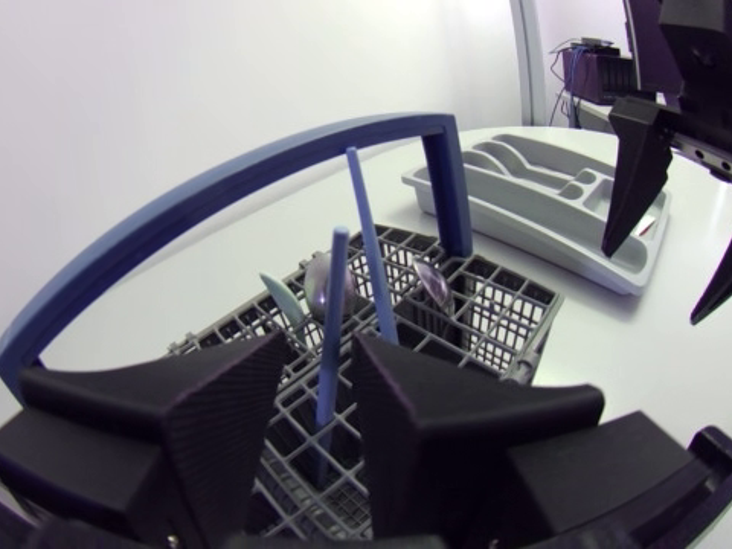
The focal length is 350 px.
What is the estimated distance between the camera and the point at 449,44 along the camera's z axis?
0.810 meters

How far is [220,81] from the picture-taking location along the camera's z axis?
0.488 meters

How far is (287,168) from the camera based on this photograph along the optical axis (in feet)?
0.331

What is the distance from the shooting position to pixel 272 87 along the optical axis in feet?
1.827

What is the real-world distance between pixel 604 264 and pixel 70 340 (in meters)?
0.692

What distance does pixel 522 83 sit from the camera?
76.8 cm

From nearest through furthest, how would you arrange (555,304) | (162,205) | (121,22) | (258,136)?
(162,205) < (555,304) < (121,22) < (258,136)

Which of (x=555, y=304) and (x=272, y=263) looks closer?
(x=555, y=304)

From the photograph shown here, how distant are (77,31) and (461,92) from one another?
0.980 metres

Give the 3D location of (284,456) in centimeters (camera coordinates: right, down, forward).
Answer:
(-3.0, 7.2, 11.9)

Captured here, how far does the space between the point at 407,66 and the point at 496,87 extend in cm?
46.3

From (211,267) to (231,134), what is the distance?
24.8cm

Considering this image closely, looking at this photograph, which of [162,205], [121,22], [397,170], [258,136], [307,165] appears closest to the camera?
[162,205]

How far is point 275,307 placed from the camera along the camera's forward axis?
0.202 m

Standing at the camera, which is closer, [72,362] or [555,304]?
[555,304]

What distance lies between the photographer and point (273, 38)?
51.5cm

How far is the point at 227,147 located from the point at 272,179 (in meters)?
0.536

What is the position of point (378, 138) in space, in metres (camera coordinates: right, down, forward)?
(0.005, -0.050, 0.121)

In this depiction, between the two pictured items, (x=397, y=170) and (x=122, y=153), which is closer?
(x=122, y=153)

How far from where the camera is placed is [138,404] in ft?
0.118

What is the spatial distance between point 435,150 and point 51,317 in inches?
6.71

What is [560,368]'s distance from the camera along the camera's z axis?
0.829 ft

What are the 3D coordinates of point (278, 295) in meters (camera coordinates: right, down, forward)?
(-0.044, 0.011, 0.171)
